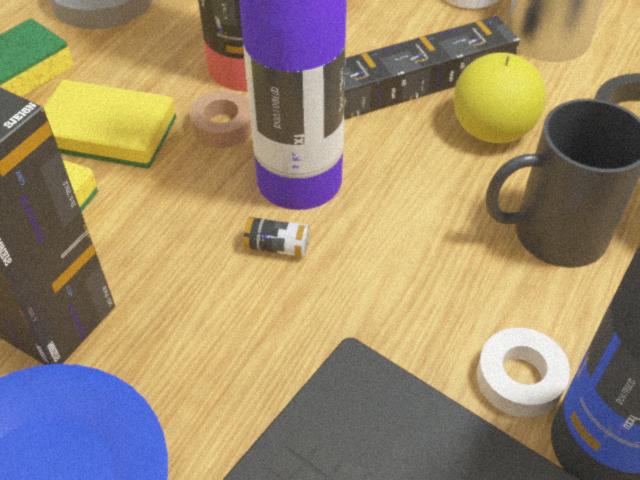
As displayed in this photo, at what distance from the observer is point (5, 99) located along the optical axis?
0.464 meters

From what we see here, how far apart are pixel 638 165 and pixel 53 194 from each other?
39.7 centimetres

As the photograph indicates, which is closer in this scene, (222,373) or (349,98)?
(222,373)

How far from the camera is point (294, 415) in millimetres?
549

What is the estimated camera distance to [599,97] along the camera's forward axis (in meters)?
0.736

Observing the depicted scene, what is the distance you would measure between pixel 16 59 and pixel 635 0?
0.652 m

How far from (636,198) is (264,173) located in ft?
1.056

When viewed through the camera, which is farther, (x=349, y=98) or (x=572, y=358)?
(x=349, y=98)

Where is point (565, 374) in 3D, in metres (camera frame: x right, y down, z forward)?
(0.173, 0.095, 0.560)

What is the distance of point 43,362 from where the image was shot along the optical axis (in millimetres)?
584

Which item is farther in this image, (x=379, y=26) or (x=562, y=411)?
(x=379, y=26)

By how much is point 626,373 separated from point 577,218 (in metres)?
0.191

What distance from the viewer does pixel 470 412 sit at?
550 millimetres

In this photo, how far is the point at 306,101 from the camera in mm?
589

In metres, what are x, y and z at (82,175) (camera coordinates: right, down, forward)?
(-0.200, -0.054, 0.672)

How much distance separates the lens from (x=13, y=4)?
87.4 cm

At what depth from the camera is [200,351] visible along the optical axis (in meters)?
0.595

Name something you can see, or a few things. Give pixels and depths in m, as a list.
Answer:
- box [420,65]: 0.744 m
- mug [569,191]: 0.580 m
